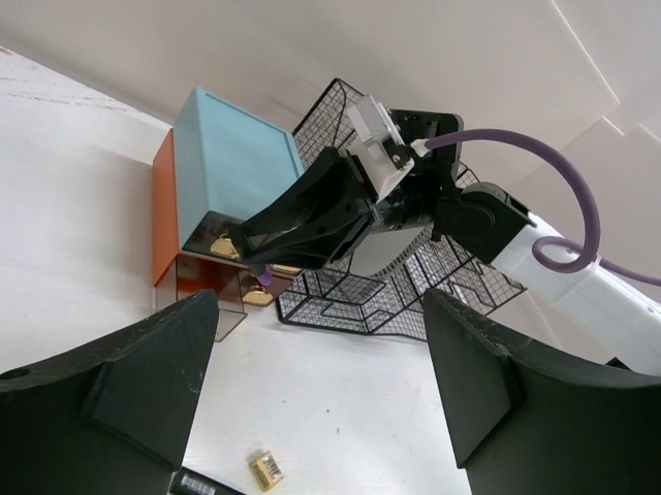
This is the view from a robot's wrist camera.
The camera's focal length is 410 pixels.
Q: Which of the gripper's sides, right or left, faces away from the barcode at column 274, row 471 from the wrist camera's view? Answer in JSON.
A: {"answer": "right"}
Q: If the barcode slid a bit rightward in the camera's view, would the room between it and the gripper become smaller or larger? Answer in JSON.
A: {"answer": "smaller"}
